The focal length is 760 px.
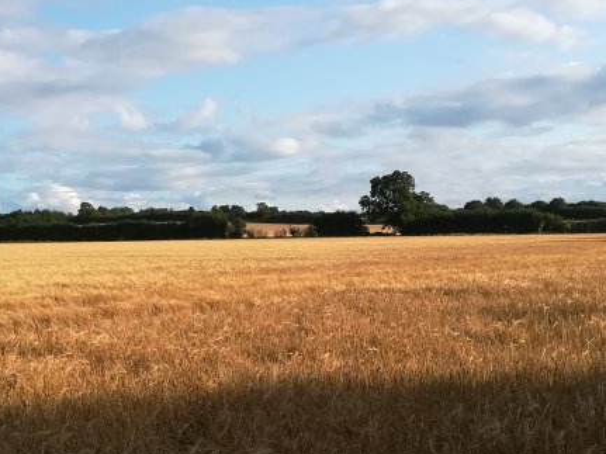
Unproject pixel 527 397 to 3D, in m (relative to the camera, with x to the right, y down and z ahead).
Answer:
(1.45, 1.11, 4.95)

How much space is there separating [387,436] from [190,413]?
1.37m

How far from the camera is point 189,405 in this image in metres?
4.97

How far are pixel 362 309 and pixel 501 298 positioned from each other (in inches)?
122

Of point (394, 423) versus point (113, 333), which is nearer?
point (394, 423)

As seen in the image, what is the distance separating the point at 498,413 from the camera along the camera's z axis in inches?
180

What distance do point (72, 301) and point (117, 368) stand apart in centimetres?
828

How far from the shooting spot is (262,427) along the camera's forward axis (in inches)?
167

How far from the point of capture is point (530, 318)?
415 inches

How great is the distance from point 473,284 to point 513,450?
1449cm

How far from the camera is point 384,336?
8564 millimetres

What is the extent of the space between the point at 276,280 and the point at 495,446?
57.0 feet

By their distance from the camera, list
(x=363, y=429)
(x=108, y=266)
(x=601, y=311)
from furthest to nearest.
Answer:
1. (x=108, y=266)
2. (x=601, y=311)
3. (x=363, y=429)

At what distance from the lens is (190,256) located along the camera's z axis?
48.0 m

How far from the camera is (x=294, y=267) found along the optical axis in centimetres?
3040

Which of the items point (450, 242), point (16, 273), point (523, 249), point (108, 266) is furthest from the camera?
point (450, 242)

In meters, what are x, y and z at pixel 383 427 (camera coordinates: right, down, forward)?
(0.44, 1.14, 4.25)

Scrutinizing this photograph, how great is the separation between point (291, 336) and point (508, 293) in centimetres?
773

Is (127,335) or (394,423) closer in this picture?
(394,423)

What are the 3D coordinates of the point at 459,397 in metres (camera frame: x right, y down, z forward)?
(1.05, 1.16, 5.16)

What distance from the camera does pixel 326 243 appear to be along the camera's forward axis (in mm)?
79533

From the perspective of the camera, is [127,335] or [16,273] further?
[16,273]

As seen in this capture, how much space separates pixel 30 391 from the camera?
5320 millimetres
